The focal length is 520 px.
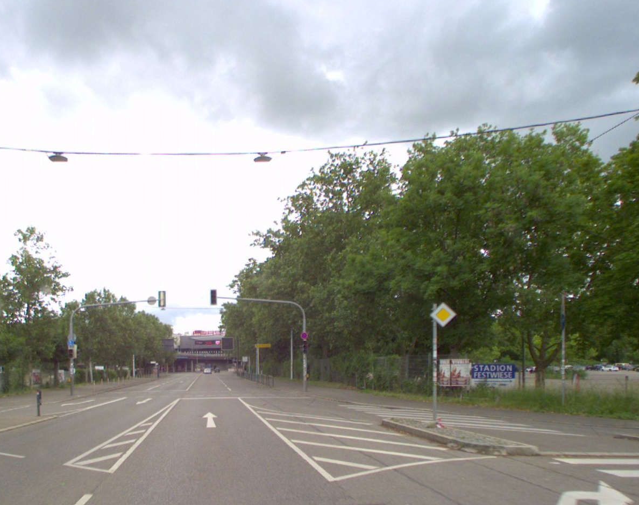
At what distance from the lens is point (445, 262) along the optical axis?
23.7 meters

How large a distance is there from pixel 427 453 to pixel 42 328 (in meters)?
30.7

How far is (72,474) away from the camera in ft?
22.1

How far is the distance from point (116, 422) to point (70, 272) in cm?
2294

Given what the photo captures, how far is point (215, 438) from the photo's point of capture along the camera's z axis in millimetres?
10872

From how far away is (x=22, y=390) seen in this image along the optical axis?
3190cm

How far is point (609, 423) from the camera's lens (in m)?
17.3

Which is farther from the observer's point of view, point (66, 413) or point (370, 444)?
point (66, 413)

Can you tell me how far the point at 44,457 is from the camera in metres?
8.14

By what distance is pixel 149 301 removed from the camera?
106ft

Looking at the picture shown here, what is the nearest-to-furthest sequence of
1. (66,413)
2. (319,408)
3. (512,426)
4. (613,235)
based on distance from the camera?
(512,426) → (66,413) → (319,408) → (613,235)

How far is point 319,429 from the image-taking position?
12.9 m

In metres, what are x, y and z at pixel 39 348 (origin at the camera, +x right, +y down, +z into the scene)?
(-19.15, 6.08, 32.40)

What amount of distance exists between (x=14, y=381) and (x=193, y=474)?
3053cm

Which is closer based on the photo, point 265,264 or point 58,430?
point 58,430

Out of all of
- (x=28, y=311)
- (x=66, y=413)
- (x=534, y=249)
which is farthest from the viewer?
(x=28, y=311)

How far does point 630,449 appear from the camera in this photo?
1105cm

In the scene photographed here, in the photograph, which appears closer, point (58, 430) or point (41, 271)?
point (58, 430)

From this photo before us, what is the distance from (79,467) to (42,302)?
29144mm

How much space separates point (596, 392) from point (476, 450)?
12631 mm

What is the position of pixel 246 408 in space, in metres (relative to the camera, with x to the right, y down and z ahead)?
(-2.76, 5.76, 19.12)

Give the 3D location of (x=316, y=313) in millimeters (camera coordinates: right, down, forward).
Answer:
(-431, 4322, 38867)

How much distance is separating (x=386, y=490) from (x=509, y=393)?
16.9 m
